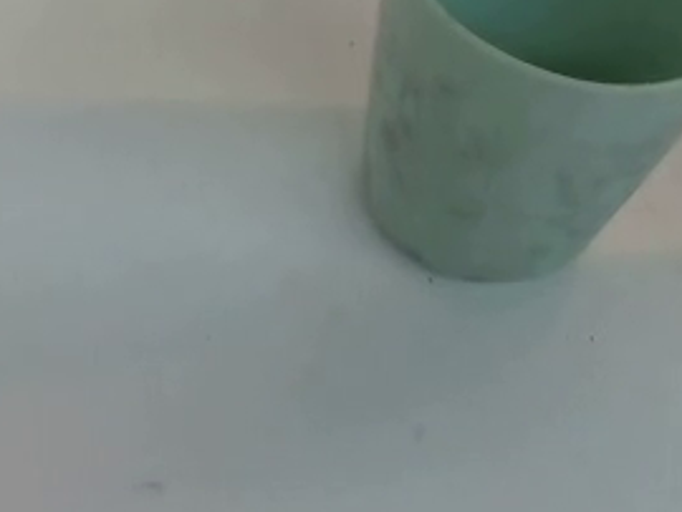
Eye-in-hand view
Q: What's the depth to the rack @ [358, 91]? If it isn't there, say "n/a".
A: n/a
